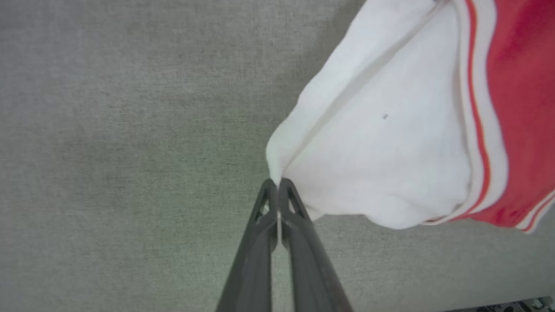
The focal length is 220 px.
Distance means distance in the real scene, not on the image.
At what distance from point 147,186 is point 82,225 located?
54mm

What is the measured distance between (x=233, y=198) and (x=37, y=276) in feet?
0.517

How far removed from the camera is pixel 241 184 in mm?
141

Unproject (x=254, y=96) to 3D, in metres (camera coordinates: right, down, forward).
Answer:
(-0.014, -0.037, 0.135)

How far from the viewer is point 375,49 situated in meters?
0.123

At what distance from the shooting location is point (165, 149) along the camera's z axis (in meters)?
0.138

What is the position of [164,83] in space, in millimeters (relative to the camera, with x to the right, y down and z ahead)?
(-69, -44, 134)

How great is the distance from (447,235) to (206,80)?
0.647 ft

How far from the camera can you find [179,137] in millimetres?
137

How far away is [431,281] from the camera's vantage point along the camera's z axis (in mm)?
164

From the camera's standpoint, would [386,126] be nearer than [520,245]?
Yes

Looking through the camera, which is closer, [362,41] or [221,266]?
[362,41]

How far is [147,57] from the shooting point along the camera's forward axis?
0.435 ft

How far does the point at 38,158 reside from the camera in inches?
5.50

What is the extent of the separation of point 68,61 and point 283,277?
199 mm

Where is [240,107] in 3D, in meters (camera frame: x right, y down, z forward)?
(-0.023, -0.030, 0.136)

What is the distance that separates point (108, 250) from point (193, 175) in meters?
0.080

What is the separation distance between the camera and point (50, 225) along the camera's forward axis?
145 millimetres

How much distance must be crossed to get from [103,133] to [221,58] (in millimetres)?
89

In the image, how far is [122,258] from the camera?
148mm
